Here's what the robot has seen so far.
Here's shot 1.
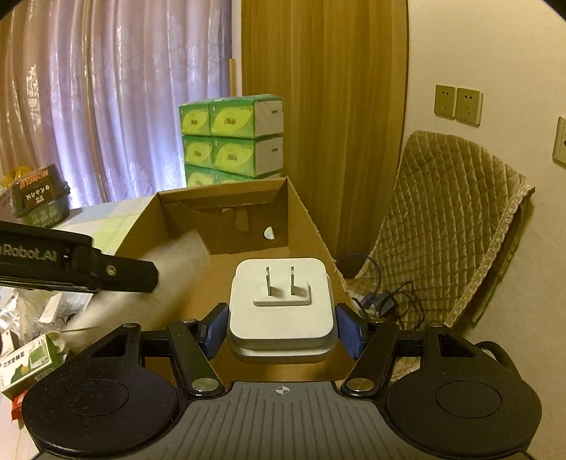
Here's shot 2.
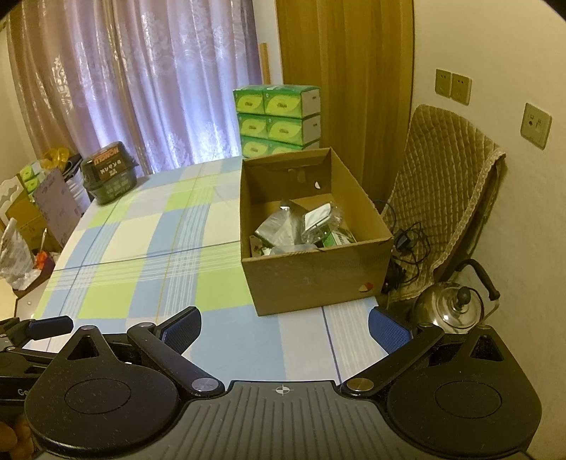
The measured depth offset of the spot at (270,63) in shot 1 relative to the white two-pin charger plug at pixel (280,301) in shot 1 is 45 centimeters.
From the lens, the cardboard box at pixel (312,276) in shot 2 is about 37 centimeters away.
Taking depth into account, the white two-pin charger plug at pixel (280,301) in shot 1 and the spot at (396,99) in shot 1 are 81 centimeters apart.
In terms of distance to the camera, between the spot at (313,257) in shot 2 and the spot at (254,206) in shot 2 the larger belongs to the spot at (254,206) in shot 2.
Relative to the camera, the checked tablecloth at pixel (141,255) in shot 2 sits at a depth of 57 centimeters.
